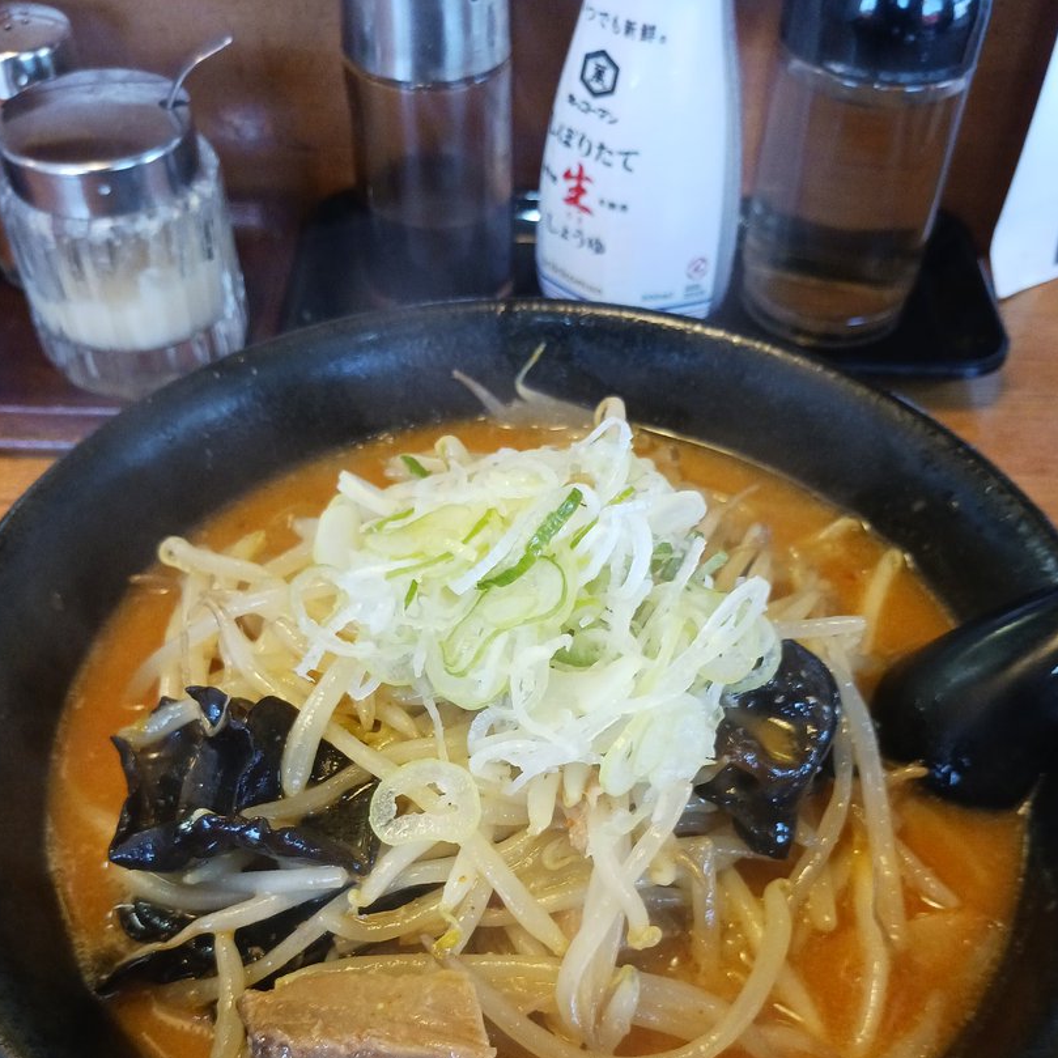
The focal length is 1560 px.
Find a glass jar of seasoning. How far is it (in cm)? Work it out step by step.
Pixel: (118, 232)
Edges: (71, 75), (165, 382)
Size in the image = sqrt((165 - 71)**2 + (382 - 75)**2) = 321 px
Actual size ~ 8.6 cm
Depth = focal length * actual size / size in the image = 1560 * 8.6 / 321 = 41.8 cm
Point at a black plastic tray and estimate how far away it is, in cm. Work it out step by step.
Pixel: (914, 343)
Edges: (298, 260), (1002, 323)
Size in the image = sqrt((1002 - 298)**2 + (323 - 260)**2) = 707 px
Actual size ~ 21.5 cm
Depth = focal length * actual size / size in the image = 1560 * 21.5 / 707 = 47.4 cm
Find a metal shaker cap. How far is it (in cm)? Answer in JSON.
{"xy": [98, 143], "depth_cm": 40.2}
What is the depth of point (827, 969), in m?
0.330
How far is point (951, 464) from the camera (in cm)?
37.1
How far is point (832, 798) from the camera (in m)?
0.344
